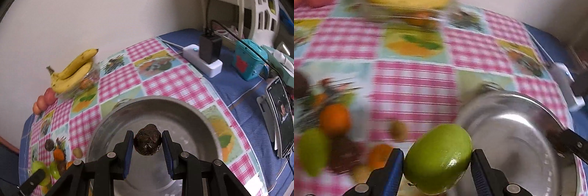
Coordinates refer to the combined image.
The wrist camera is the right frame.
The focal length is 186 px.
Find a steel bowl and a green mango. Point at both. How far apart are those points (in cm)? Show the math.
Steel bowl: at (510, 130), depth ≈ 26.6 cm
Green mango: at (438, 159), depth ≈ 10.1 cm
Offset in the image plane ≈ 11.5 cm
Depth offset = 26.6 - 10.1 = 16.5 cm
Straight-line distance = √(offset in the image plane² + depth offset²) = √(11.5² + 16.5²) = 20.1 cm
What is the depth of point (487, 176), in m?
0.084
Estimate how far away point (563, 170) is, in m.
0.240
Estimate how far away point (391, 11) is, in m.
0.279
